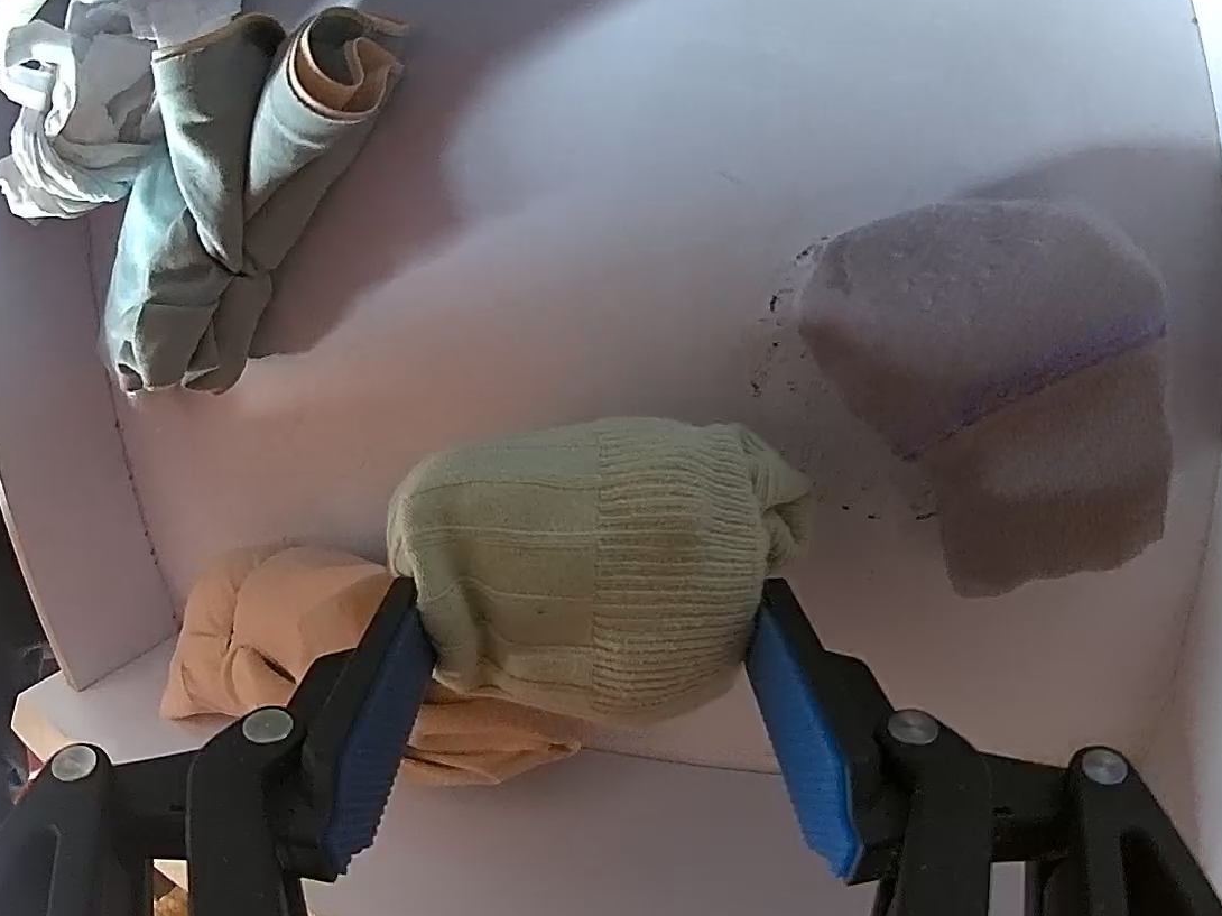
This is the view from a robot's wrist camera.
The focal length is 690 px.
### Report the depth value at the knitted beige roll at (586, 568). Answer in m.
0.107 meters from the camera.

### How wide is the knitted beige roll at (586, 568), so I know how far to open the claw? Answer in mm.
I'd estimate 65 millimeters.

